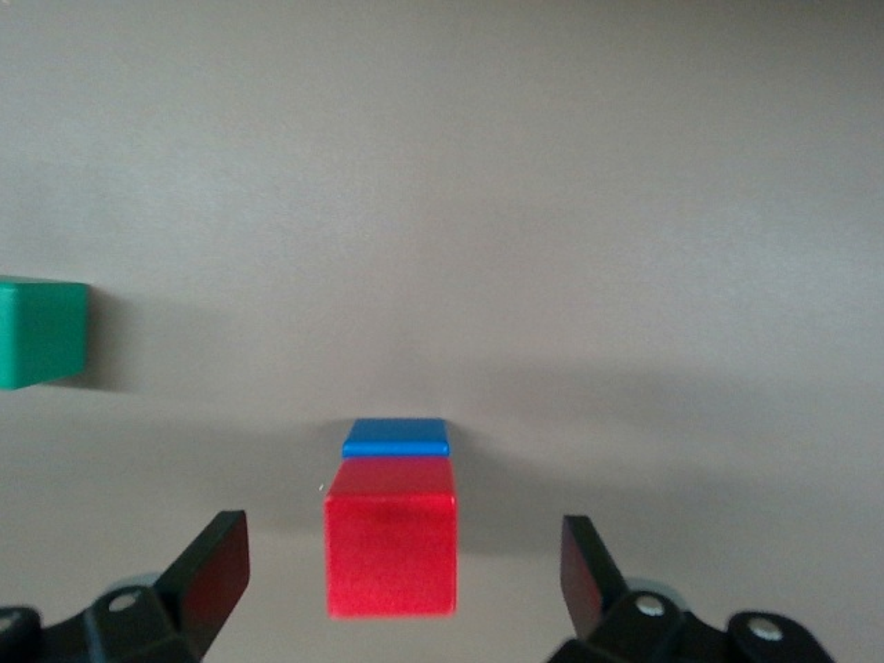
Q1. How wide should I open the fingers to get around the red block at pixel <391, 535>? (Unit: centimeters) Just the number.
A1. 5.0

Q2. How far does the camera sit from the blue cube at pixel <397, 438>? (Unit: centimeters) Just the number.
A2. 25.8

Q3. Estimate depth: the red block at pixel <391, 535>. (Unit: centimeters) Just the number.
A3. 20.2

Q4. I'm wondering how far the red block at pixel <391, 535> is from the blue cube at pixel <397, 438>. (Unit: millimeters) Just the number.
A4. 61

